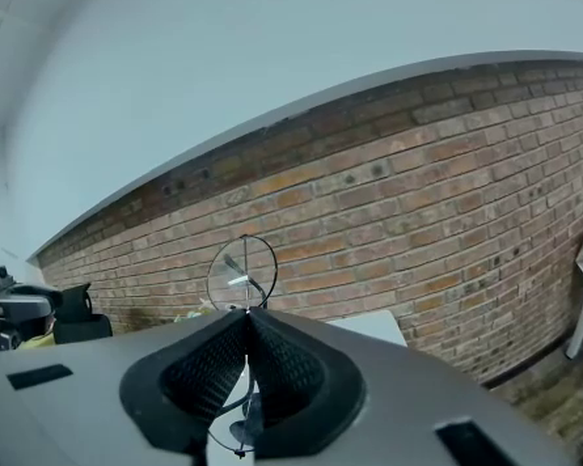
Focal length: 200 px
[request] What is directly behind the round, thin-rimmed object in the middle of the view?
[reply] A brick wall
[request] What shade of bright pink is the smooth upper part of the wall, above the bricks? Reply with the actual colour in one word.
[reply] White
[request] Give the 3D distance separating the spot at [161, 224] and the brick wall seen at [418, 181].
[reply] about 94.2 cm
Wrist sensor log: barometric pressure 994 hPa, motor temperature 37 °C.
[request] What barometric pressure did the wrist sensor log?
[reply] The barometric pressure was 994 hPa.
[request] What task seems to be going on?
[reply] The gripper seems to be positioned near a round, thin-rimmed object, but the exact task isn't clear.
